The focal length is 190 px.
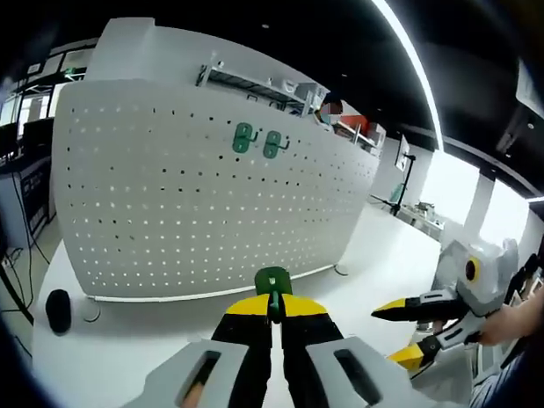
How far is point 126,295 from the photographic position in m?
0.24

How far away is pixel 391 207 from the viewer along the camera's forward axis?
1.92 meters

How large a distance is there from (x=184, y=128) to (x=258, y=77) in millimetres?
2944

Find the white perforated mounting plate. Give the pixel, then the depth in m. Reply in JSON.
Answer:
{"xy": [165, 209], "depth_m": 0.235}

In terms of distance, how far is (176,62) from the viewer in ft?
5.65

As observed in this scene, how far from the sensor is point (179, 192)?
238 mm

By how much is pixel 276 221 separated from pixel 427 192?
517.8 cm

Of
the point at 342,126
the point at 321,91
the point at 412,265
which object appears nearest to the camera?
the point at 412,265

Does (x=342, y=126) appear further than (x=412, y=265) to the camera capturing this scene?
Yes

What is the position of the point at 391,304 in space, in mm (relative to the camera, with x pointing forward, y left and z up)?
(179, -155, -130)

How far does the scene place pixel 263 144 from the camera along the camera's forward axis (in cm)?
27.5

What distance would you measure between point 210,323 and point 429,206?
13.239 ft

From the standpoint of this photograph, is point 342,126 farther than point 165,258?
Yes

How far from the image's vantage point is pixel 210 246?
30.0 cm

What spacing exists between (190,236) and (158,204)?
7.5cm

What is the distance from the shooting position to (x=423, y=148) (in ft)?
12.57

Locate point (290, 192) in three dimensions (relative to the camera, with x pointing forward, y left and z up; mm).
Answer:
(343, -34, 22)

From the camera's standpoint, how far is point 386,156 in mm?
4325
